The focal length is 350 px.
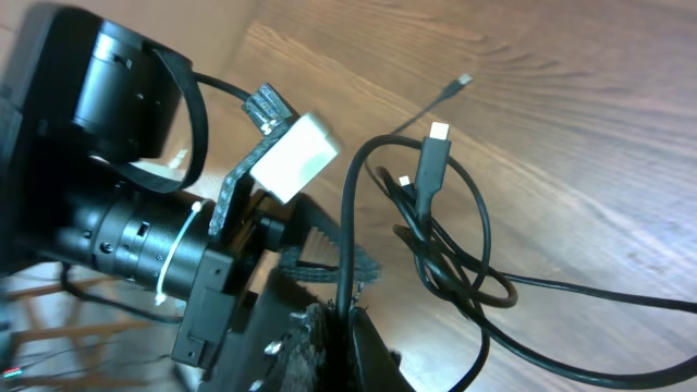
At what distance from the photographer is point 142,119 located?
176 millimetres

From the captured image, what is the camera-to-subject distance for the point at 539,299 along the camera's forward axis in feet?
1.278

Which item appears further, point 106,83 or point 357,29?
point 357,29

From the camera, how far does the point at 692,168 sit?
1.112ft

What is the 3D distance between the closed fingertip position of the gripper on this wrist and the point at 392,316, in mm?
408

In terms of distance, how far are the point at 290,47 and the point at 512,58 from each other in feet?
1.289

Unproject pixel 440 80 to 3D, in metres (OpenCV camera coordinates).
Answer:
(0.132, -0.159, 0.490)

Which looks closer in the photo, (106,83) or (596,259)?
(106,83)

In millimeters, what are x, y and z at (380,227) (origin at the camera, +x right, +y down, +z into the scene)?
(50, 47, 505)

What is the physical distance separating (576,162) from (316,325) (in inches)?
16.29

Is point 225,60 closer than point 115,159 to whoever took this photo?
No

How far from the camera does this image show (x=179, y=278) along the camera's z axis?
175 mm

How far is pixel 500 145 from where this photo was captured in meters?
0.436

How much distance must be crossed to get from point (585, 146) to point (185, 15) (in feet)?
2.259

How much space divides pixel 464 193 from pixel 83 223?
15.54 inches

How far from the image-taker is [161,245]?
17.4 centimetres

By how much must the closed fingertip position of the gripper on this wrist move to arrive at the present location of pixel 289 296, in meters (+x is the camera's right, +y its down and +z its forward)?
(-0.023, 0.007, 0.048)

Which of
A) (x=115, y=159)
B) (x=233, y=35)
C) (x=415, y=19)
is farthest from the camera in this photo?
(x=233, y=35)

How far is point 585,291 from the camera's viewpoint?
368 millimetres

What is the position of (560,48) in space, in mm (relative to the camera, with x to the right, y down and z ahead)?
(255, -173, 416)

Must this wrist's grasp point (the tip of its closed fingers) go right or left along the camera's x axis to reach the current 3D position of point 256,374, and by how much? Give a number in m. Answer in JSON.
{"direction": "left", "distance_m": 0.037}

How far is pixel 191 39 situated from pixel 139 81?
2.006 feet

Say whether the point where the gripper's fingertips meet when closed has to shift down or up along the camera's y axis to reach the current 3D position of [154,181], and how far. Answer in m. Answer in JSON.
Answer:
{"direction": "up", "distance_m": 0.042}

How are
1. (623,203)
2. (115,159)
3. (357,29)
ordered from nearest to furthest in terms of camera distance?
(115,159)
(623,203)
(357,29)

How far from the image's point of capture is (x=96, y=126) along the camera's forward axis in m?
0.166

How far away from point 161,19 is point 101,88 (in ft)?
1.932

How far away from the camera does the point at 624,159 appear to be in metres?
0.367
